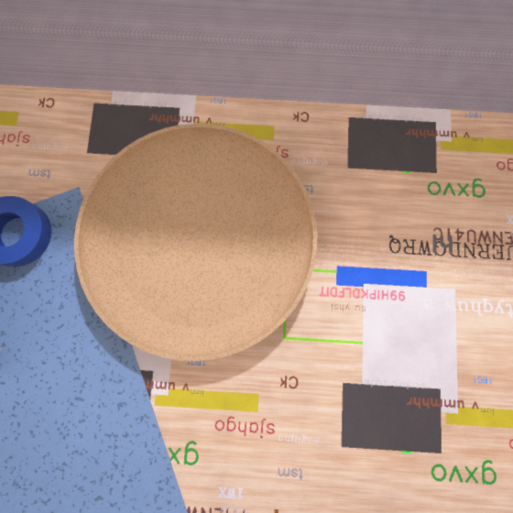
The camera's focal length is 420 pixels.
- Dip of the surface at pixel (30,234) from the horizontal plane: 0 deg
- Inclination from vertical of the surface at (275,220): 90 deg
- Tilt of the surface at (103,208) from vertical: 60 deg
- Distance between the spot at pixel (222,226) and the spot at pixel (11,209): 19.2 centimeters
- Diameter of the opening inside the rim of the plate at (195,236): 20.7 centimeters
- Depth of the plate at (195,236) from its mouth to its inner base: 2.2 centimeters
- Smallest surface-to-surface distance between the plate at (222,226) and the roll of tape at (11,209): 3.5 centimeters
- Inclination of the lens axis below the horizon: 80 deg
